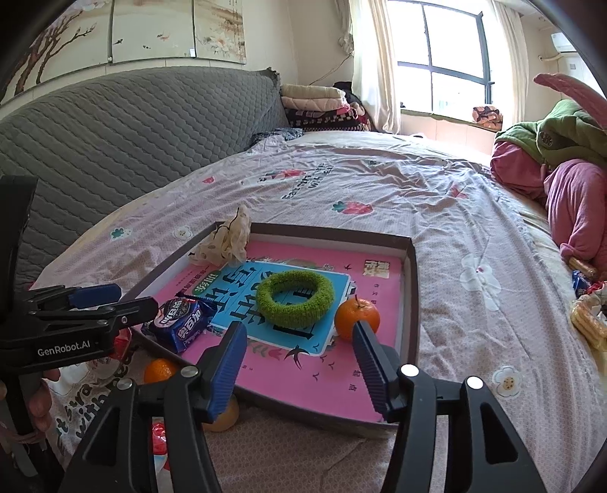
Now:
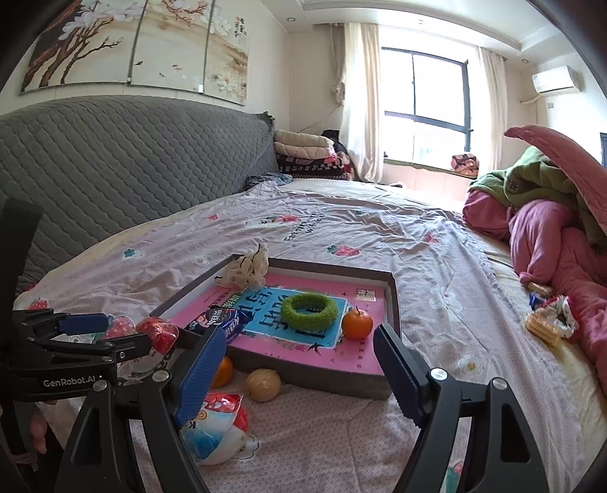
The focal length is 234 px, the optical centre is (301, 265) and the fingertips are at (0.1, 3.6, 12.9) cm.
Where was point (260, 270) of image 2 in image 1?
[239, 241]
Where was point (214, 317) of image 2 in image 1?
[172, 311]
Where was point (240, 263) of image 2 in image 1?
[215, 234]
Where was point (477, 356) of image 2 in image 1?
[516, 367]
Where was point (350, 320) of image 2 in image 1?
[345, 314]
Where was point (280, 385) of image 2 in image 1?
[239, 410]
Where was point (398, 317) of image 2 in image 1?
[418, 304]
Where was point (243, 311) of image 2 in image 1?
[207, 301]
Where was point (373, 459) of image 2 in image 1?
out of view
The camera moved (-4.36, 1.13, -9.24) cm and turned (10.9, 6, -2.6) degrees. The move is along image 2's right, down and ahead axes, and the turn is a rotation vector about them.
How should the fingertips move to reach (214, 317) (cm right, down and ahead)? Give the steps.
Match in image 1: (172, 311)
Lens distortion: too large to triangulate
Depth by eye ≈ 27.0 cm
Right of the camera ≈ -10.7 cm
Down from the camera ≈ 6.4 cm
From the fingertips = (right, down, depth) − fingertips = (-10.7, 6.4, 27.0) − (0.1, 3.6, 12.9) = (-10.8, 2.8, 14.1) cm
Is that point where the fingertips would close? no
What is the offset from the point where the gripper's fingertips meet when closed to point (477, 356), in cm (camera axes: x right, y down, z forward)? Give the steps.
Match in image 1: (516, 367)
Lens distortion: too large to triangulate
Depth by eye ≈ 22.4 cm
Right of the camera ≈ 23.0 cm
Down from the camera ≈ 12.0 cm
From the fingertips = (right, down, depth) − fingertips = (23.0, 12.0, 22.4) − (0.1, 3.6, 12.9) = (22.9, 8.4, 9.5) cm
Is that point where the fingertips would close? no
